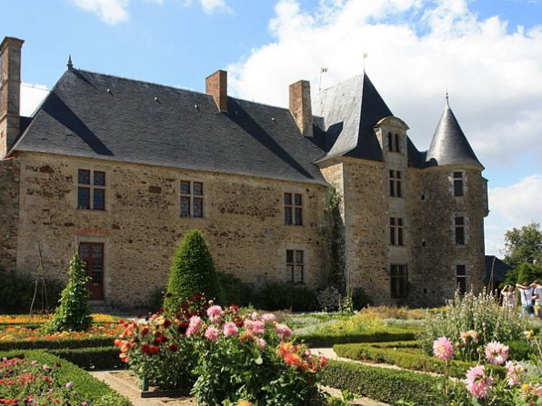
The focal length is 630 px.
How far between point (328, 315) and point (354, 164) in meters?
7.49

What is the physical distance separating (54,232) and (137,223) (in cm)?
249

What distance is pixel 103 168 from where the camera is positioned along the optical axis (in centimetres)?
1885

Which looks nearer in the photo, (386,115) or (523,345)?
(523,345)

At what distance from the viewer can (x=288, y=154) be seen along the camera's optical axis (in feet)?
77.4

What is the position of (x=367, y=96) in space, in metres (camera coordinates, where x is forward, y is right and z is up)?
(25.26, 3.89, 4.27)

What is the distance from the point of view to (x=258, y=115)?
24816mm

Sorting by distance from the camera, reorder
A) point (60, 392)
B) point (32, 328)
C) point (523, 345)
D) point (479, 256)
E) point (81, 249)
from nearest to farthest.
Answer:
point (60, 392)
point (523, 345)
point (32, 328)
point (81, 249)
point (479, 256)

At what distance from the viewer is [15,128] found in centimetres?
1869

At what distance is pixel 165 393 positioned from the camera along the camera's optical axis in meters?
7.13

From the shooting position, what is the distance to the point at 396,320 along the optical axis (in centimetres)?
1603

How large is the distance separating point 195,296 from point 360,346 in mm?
3415

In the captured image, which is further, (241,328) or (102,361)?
(102,361)

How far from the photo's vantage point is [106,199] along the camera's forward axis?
18829mm

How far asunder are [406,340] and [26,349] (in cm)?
683

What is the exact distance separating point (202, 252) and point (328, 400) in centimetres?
776

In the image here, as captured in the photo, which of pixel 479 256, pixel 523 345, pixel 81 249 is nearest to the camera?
pixel 523 345

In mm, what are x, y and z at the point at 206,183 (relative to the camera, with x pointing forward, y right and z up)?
(20717, -2106, 658)

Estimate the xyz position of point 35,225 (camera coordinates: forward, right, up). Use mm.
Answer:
(17669, -6603, -636)

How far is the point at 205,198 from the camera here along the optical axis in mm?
20624

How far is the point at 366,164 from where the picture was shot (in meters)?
23.4

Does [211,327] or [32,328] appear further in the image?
[32,328]

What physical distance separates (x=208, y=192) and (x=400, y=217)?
8.03m
